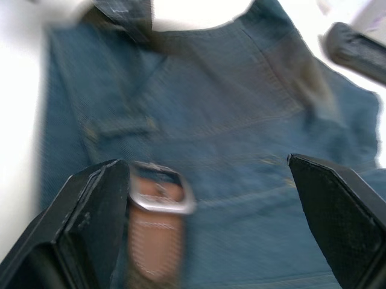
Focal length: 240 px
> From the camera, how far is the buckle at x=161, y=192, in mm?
~160mm
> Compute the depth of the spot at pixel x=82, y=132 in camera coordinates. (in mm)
~174mm
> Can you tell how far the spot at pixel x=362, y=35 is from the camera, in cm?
~45.1cm
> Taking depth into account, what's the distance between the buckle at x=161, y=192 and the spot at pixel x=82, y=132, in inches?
~2.9in
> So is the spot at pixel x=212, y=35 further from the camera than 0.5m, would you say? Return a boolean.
false
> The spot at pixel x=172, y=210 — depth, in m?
~0.153m
